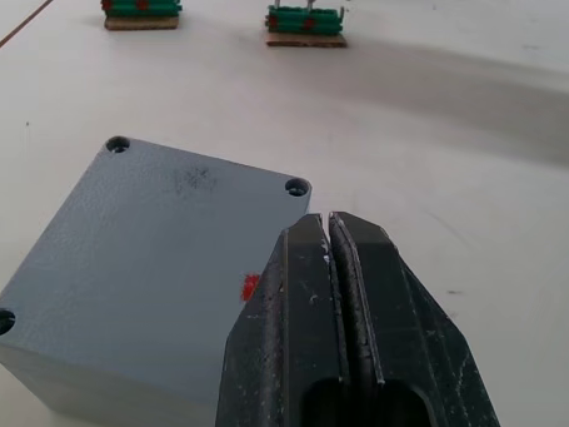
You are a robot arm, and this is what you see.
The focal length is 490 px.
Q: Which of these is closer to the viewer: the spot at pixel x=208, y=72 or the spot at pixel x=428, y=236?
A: It looks like the spot at pixel x=428, y=236 is nearer.
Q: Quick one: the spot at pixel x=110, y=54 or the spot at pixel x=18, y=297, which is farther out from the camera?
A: It would be the spot at pixel x=110, y=54.
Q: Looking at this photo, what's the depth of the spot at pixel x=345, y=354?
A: Depth: 63 mm.
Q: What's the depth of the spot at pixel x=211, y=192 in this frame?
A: I'd estimate 154 mm.
